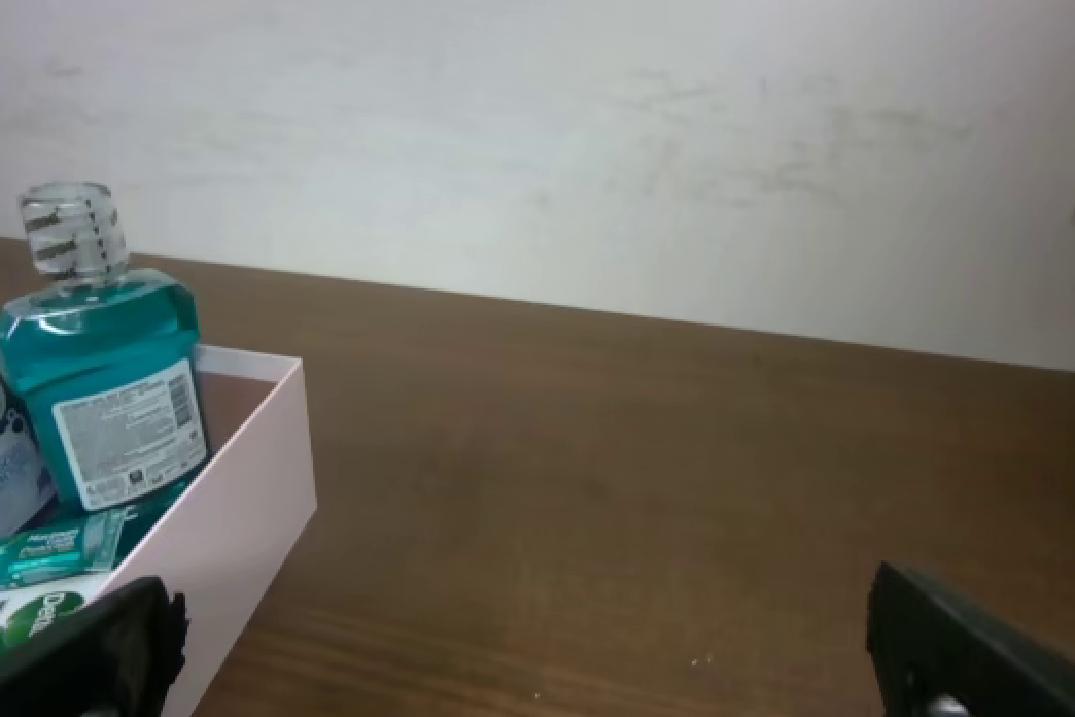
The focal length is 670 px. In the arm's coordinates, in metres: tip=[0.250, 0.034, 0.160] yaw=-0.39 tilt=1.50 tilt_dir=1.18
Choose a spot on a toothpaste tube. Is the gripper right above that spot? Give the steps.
Toothpaste tube: pixel (15, 615)
Where the gripper would land: below the image
Error right in the image ≈ -0.180 m
Error up in the image ≈ 0.113 m
Image right, in the arm's axes = (cos(yaw), sin(yaw)) = (cos(-0.39), sin(-0.39)) = (0.925, -0.380)
Image up, in the arm's axes = (-sin(yaw), cos(yaw)) = (0.380, 0.925)
Move = error right * image right + error up * image up = -0.180 * (0.925, -0.380) + 0.113 * (0.380, 0.925) = (-0.124, 0.173) m
Goal = tip + move = (0.250, 0.034) + (-0.124, 0.173) = (0.126, 0.207) m
Length of the move = sqrt((-0.124)^2 + 0.173^2) = 0.213 m
Lined up (within 0.02 m)? 0.213 >= 0.02, so no
